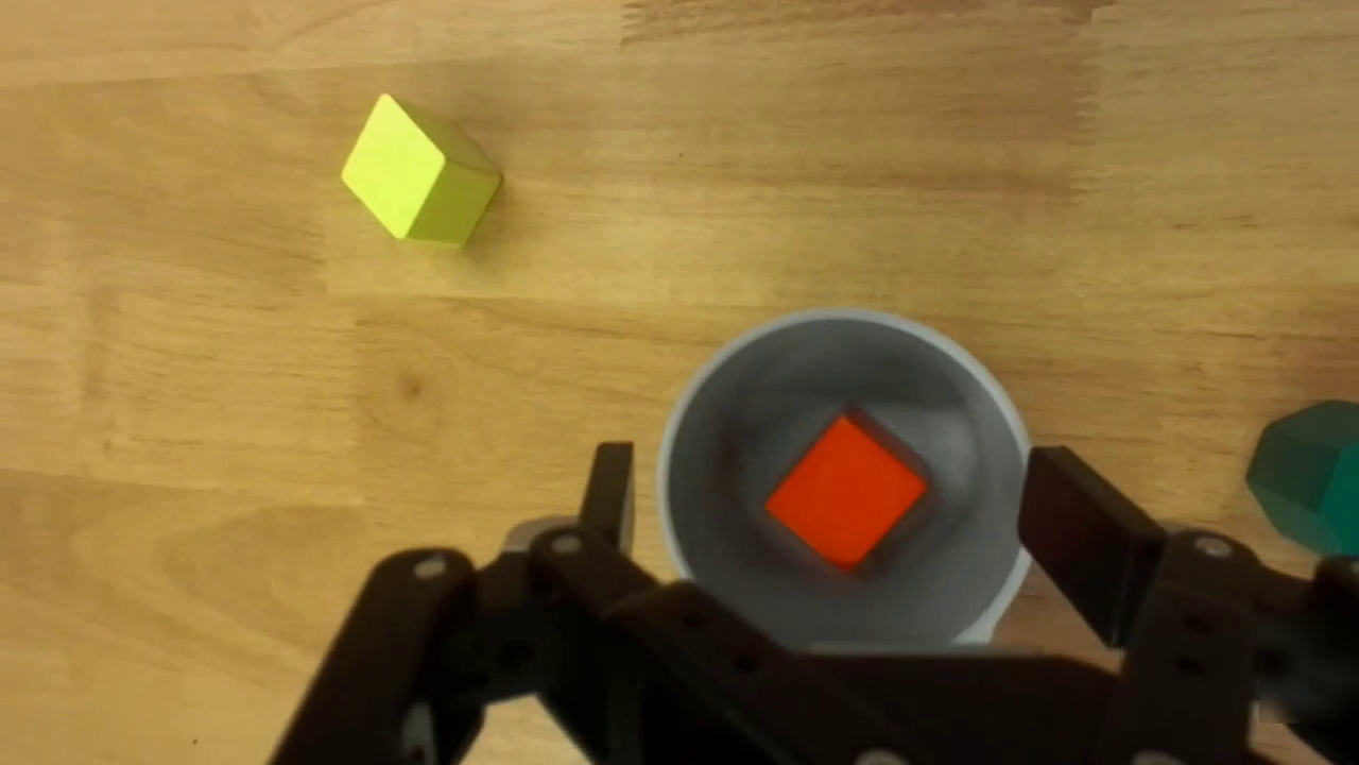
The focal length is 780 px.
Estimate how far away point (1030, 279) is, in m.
0.216
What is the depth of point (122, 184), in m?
0.293
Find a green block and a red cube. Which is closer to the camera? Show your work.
Green block: at (1310, 478), depth ≈ 17.9 cm
Red cube: at (848, 490), depth ≈ 19.9 cm
Depths: 17.9 < 19.9
Closer: green block
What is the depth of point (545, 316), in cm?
25.5
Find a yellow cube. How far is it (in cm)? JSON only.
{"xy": [418, 175], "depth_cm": 22.3}
